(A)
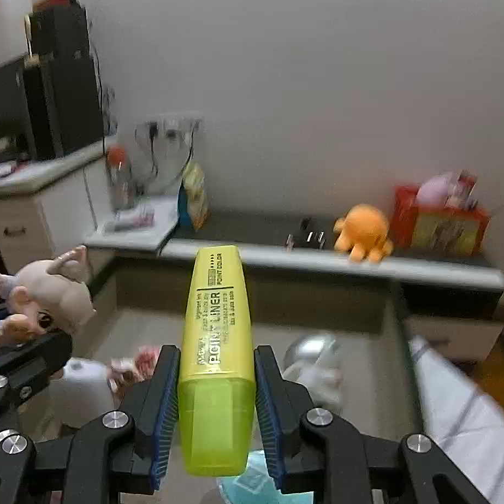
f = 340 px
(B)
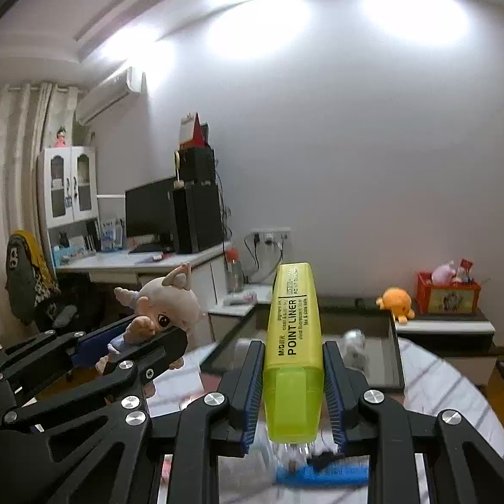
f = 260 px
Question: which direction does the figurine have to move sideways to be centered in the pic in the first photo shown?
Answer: left

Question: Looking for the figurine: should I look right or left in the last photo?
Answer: left

